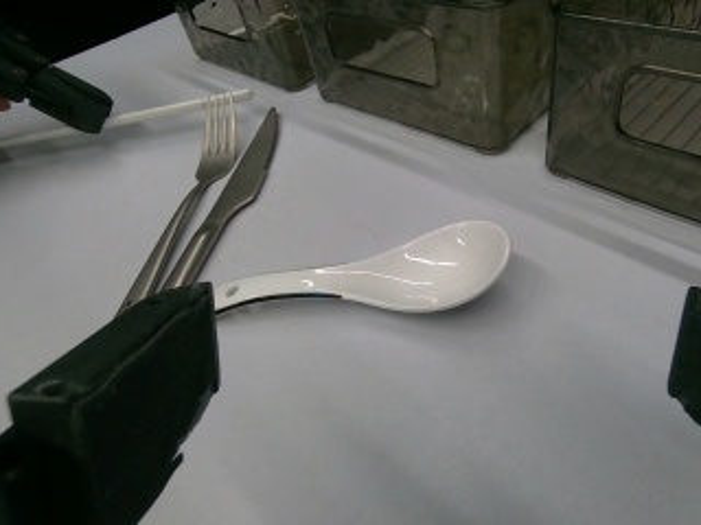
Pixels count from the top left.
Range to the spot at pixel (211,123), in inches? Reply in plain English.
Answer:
The spot at pixel (211,123) has a depth from the camera of 13.3 in.
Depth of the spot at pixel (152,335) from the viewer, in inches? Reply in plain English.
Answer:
The spot at pixel (152,335) has a depth from the camera of 2.7 in.
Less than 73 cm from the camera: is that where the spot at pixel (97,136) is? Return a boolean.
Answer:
true
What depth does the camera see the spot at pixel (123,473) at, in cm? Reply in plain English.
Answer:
The z-distance from the camera to the spot at pixel (123,473) is 6.4 cm.
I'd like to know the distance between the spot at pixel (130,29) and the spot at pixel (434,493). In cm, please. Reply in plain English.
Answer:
A straight line from the spot at pixel (130,29) to the spot at pixel (434,493) would be 60.8 cm long.
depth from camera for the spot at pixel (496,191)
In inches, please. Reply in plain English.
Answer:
The spot at pixel (496,191) is at a depth of 8.9 in.
